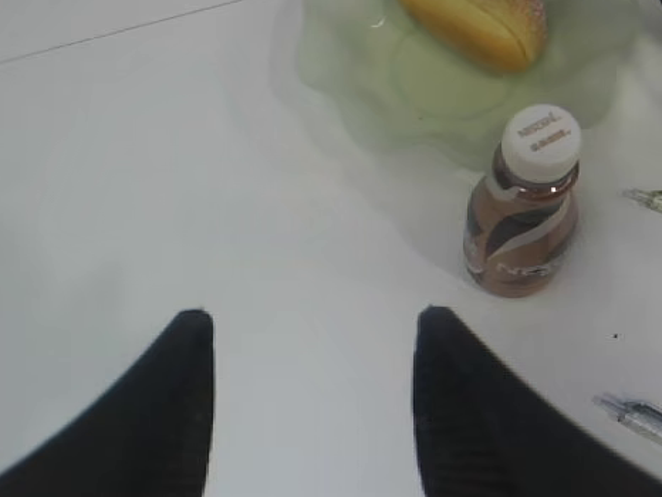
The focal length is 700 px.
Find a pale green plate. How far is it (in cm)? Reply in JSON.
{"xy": [401, 87], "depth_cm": 51.0}
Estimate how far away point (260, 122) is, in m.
0.521
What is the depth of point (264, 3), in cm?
56.9
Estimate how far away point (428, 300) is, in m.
0.441
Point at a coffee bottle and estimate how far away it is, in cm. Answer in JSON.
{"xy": [520, 219], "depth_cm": 33.8}
